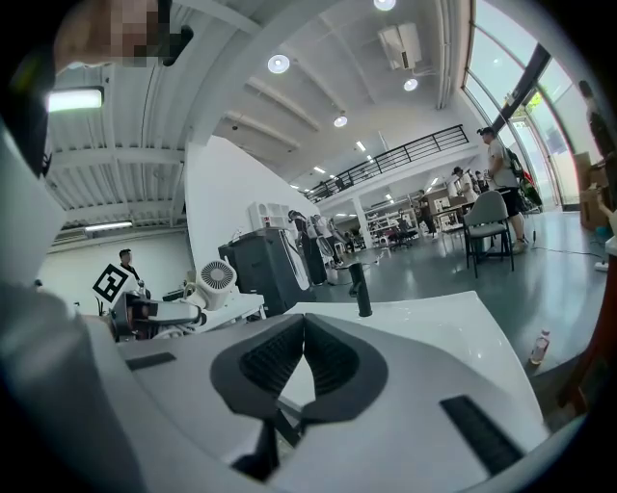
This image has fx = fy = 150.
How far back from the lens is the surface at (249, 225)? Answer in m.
approx. 2.76 m
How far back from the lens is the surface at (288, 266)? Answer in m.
approx. 1.57 m
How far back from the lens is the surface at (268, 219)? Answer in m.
approx. 1.80 m
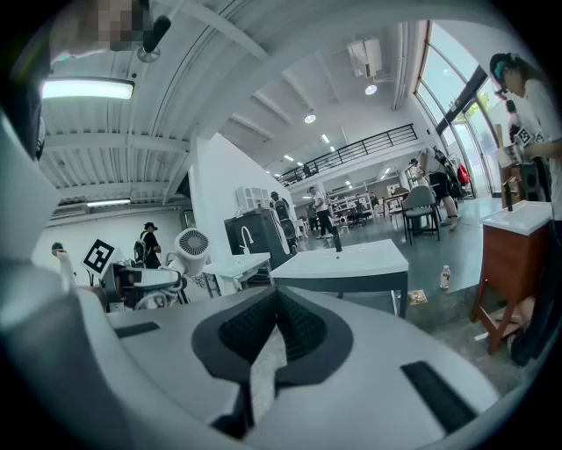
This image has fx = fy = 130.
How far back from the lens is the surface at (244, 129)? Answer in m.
approx. 5.95 m
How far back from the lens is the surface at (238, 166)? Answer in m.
approx. 3.48 m
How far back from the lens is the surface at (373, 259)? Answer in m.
approx. 0.56 m
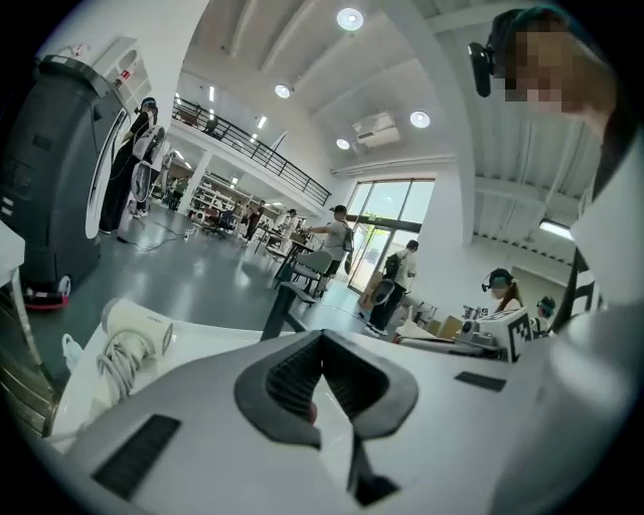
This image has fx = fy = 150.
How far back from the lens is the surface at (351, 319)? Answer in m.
approx. 2.37 m
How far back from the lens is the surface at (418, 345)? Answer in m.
approx. 0.14 m
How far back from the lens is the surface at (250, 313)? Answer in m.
approx. 1.32 m
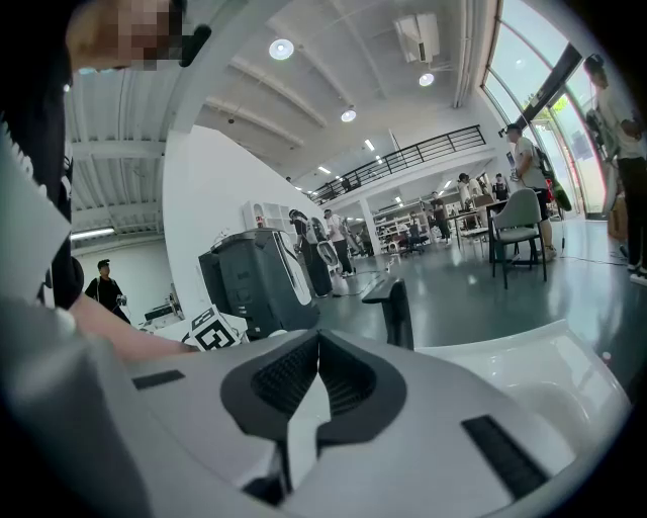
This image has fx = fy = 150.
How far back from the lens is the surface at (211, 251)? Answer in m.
approx. 1.16 m
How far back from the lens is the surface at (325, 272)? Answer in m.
approx. 2.40 m
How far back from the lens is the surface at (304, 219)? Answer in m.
approx. 2.41 m
